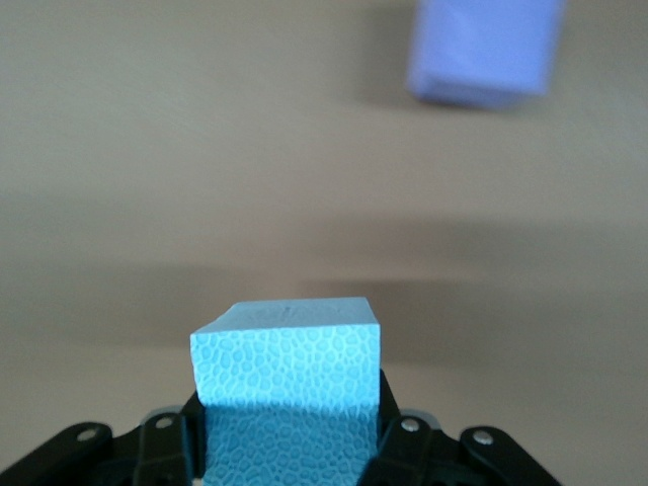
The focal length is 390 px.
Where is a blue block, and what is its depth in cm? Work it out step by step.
Pixel: (287, 370)
Opposite edges: (197, 391), (379, 391)
Size in pixels = 379 - 197 = 182 px
Actual size ≈ 5.6 cm
Distance = focal length × actual size / size in pixels = 390 × 5.6 / 182 = 12.0 cm
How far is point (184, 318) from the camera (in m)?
0.287
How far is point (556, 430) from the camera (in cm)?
30.1
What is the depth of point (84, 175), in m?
0.266
